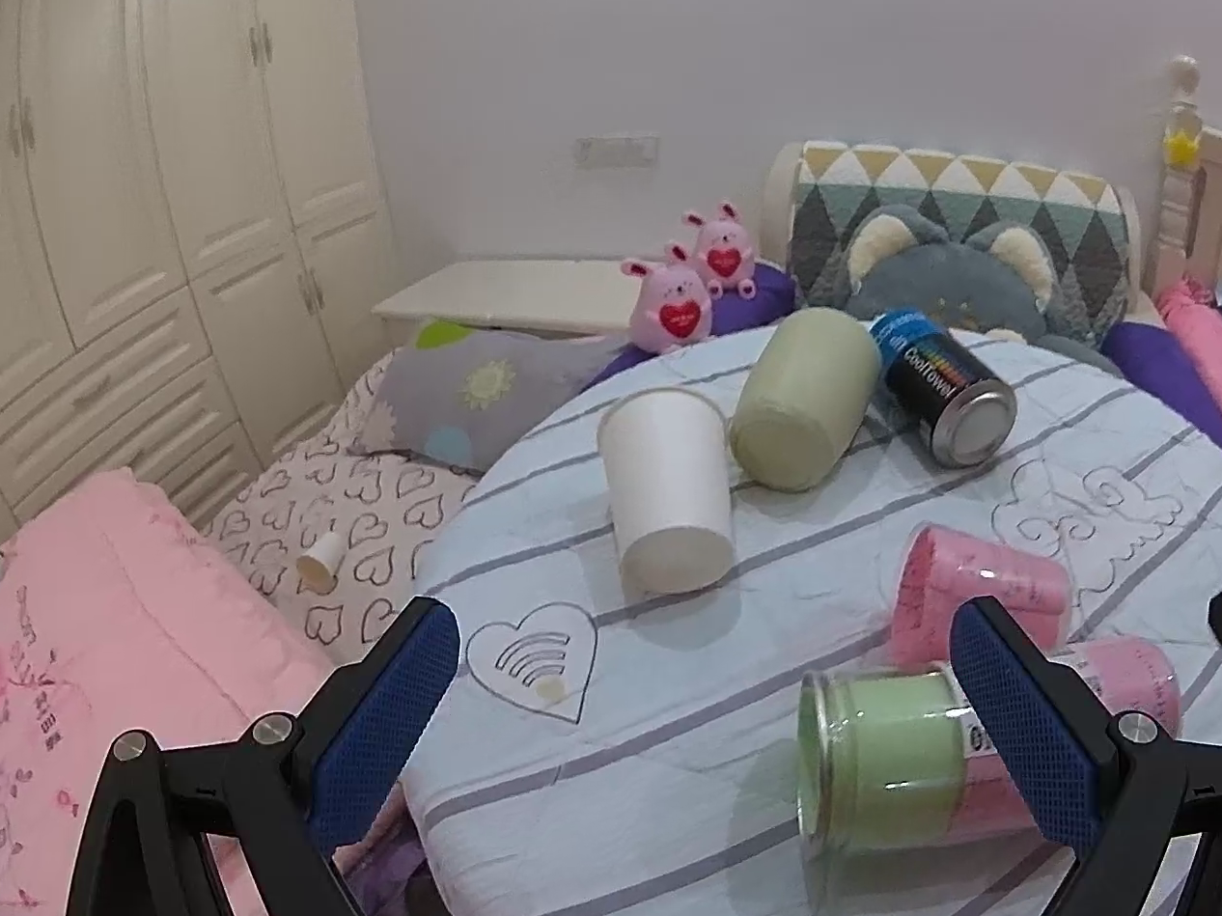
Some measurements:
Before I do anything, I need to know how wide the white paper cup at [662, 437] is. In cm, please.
5.6 cm
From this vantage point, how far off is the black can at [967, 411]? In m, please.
0.321 m
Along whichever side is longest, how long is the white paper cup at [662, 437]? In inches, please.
4.1 in
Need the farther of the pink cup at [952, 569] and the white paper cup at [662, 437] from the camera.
The white paper cup
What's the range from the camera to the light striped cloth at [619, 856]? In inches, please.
6.7 in
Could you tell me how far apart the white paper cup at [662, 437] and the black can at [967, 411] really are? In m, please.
0.177 m
